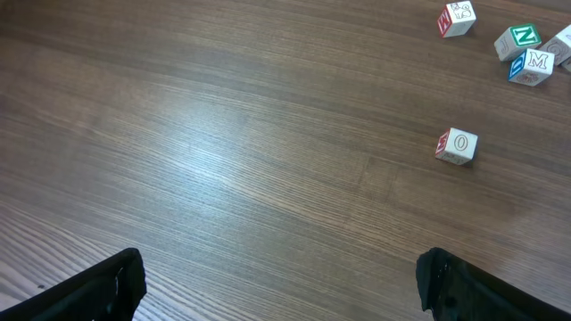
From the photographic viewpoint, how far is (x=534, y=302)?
6.1 centimetres

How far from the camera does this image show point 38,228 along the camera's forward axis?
0.363m

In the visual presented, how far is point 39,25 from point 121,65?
0.553ft

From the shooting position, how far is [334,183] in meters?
0.358

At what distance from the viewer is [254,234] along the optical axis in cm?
34.6

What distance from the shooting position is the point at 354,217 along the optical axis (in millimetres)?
345

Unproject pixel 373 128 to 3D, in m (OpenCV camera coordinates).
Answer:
(0.113, -0.042, 0.374)

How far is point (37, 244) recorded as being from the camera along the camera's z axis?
0.358m

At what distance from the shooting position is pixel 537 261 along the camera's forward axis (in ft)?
1.048

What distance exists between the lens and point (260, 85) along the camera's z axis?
15.81 inches

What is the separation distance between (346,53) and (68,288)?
0.410 meters

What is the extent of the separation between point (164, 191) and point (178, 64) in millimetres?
186

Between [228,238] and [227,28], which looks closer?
[228,238]

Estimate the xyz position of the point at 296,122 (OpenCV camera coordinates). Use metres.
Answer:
(0.014, -0.051, 0.383)

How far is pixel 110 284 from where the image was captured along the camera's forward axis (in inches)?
3.07

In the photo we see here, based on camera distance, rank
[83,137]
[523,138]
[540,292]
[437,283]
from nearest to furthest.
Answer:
[437,283] < [540,292] < [523,138] < [83,137]

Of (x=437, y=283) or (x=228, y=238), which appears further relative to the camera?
(x=228, y=238)

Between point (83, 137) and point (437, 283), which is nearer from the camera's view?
point (437, 283)

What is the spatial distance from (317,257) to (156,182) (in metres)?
0.222

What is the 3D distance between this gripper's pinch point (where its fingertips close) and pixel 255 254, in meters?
0.258

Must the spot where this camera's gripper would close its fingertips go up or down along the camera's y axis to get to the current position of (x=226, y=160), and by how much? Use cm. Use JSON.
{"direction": "up", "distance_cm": 3.5}

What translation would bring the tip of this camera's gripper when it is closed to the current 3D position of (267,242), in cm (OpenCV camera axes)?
(-2.1, 6.3, 24.7)

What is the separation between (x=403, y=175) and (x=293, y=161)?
0.137 m

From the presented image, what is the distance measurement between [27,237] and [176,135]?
0.224m

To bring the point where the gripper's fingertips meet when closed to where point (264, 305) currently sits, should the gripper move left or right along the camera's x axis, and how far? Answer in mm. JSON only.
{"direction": "left", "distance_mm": 23}

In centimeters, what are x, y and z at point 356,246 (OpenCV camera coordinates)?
(8.1, 9.9, 33.5)

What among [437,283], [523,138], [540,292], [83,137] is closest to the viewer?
[437,283]
